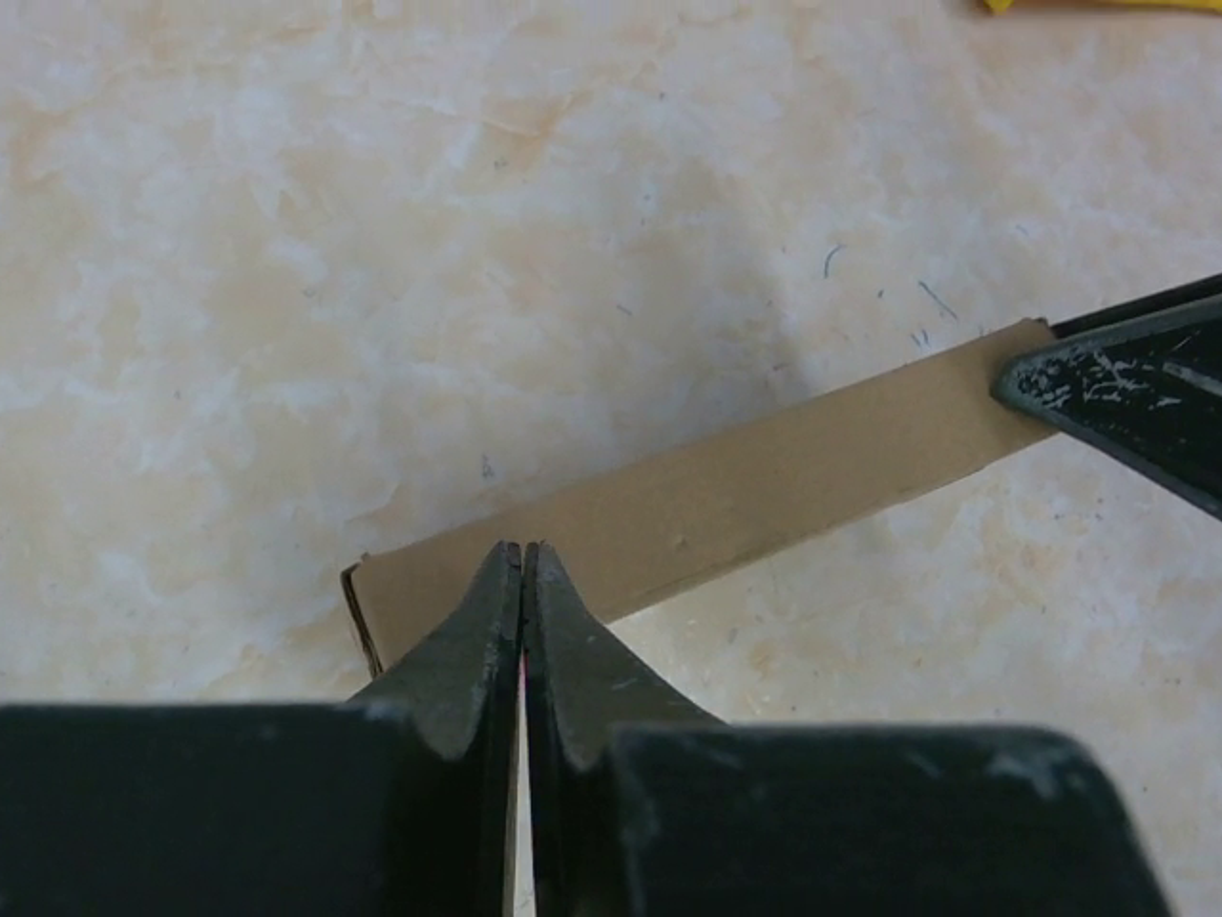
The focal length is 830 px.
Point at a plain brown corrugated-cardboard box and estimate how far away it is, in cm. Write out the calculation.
Pixel: (653, 526)
Edge pixels: (691, 445), (735, 567)
Apparent size = √((735 − 691)² + (567 − 445)²) = 130 px
Real size ≈ 2.9 cm
Depth = focal length × real size / apparent size = 830 × 2.9 / 130 = 18.5 cm
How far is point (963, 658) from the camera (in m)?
0.34
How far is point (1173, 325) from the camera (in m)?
0.18
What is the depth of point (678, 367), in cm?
34.7
